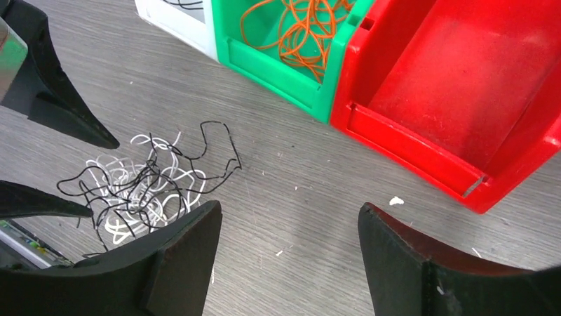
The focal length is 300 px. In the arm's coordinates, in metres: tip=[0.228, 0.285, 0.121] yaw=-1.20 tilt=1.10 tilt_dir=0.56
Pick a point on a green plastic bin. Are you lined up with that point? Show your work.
Green plastic bin: pixel (289, 81)
Where the gripper would land if it went straight down: (336, 217)
Offset right in the picture: about -0.023 m
Offset up in the picture: about 0.102 m
Picture right, in the arm's axes = (cos(yaw), sin(yaw)) = (cos(-1.20), sin(-1.20)) = (0.362, -0.932)
Picture up, in the arm's axes = (-sin(yaw), cos(yaw)) = (0.932, 0.362)
Move = offset right * picture right + offset up * picture up = -0.023 * (0.362, -0.932) + 0.102 * (0.932, 0.362) = (0.087, 0.058) m
Goal = tip + move = (0.228, 0.285) + (0.087, 0.058) = (0.315, 0.343) m
Length of the move = sqrt(0.087^2 + 0.058^2) = 0.105 m
Lined up (within 0.02 m)? 0.105 >= 0.02, so no
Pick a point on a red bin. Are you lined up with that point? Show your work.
Red bin: pixel (465, 96)
Where the gripper would land if it went straight down: (336, 217)
Offset right in the picture: about 0.103 m
Offset up in the picture: about 0.088 m
Picture right, in the arm's axes = (cos(yaw), sin(yaw)) = (cos(-1.20), sin(-1.20)) = (0.362, -0.932)
Picture up, in the arm's axes = (-sin(yaw), cos(yaw)) = (0.932, 0.362)
Move = offset right * picture right + offset up * picture up = 0.103 * (0.362, -0.932) + 0.088 * (0.932, 0.362) = (0.119, -0.064) m
Goal = tip + move = (0.228, 0.285) + (0.119, -0.064) = (0.347, 0.221) m
Length of the move = sqrt(0.119^2 + (-0.064)^2) = 0.135 m
Lined up (within 0.02 m)? 0.135 >= 0.02, so no
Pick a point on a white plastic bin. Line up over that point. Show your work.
White plastic bin: pixel (186, 22)
Where the gripper would land if it went straight down: (336, 217)
Offset right in the picture: about -0.122 m
Offset up in the picture: about 0.177 m
Picture right, in the arm's axes = (cos(yaw), sin(yaw)) = (cos(-1.20), sin(-1.20)) = (0.362, -0.932)
Picture up, in the arm's axes = (-sin(yaw), cos(yaw)) = (0.932, 0.362)
Move = offset right * picture right + offset up * picture up = -0.122 * (0.362, -0.932) + 0.177 * (0.932, 0.362) = (0.121, 0.178) m
Goal = tip + move = (0.228, 0.285) + (0.121, 0.178) = (0.349, 0.463) m
Length of the move = sqrt(0.121^2 + 0.178^2) = 0.215 m
Lined up before the move (within 0.02 m)? 0.215 >= 0.02, so no
